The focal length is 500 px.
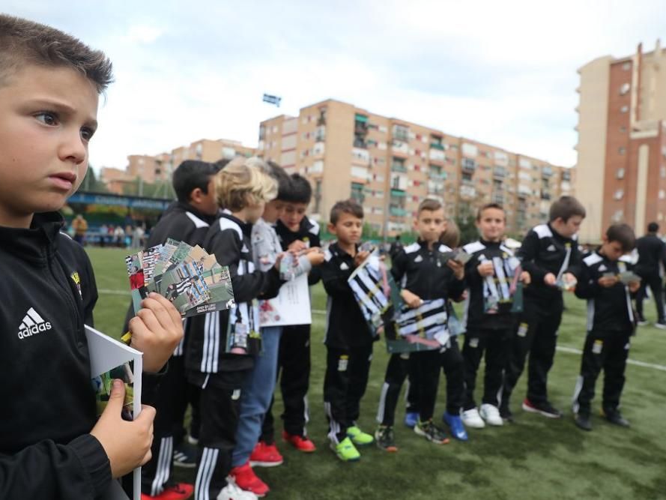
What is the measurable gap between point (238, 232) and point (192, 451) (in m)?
1.70

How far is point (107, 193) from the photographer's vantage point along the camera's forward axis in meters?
33.1

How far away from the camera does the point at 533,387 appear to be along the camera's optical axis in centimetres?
456

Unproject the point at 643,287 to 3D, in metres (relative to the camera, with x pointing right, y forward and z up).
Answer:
(5.42, 8.74, -0.65)

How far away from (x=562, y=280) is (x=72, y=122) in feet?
13.2

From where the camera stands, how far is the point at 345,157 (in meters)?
57.6

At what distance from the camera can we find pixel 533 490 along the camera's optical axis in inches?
119

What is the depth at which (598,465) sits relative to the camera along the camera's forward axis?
3.47 meters

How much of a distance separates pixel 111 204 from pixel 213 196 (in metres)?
33.4

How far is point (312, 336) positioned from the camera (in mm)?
7048

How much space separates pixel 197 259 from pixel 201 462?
1.65 m

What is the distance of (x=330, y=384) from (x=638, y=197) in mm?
54048

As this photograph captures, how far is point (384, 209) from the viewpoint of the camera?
202 feet

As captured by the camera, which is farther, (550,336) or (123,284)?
(123,284)

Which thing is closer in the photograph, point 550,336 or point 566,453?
point 566,453

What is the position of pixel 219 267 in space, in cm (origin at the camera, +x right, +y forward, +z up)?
(-30, 131, -5)

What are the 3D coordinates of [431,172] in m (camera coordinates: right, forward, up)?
(13.34, 67.12, 10.53)

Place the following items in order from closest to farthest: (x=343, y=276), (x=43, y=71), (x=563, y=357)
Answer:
(x=43, y=71), (x=343, y=276), (x=563, y=357)

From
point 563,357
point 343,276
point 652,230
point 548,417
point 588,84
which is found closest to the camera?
point 343,276

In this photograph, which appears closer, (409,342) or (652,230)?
(409,342)

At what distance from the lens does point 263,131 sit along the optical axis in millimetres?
67690

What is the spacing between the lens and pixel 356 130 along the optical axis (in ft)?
192

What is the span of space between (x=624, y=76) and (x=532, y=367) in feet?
184
